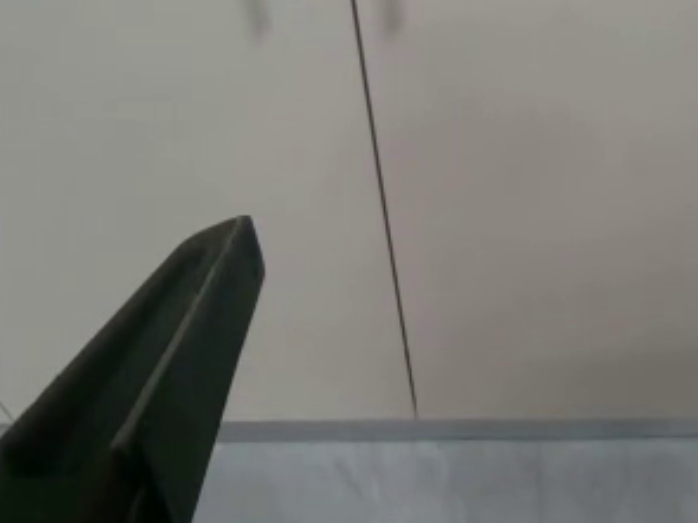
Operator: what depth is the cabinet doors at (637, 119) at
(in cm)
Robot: 46.7 cm
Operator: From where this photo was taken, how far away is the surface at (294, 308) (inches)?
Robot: 24.6 in
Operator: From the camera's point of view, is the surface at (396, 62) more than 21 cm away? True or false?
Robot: true
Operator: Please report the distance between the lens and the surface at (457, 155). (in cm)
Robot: 50.5 cm
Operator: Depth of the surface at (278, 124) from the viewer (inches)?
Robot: 20.0 in
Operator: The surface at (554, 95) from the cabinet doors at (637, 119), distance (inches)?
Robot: 2.2 in
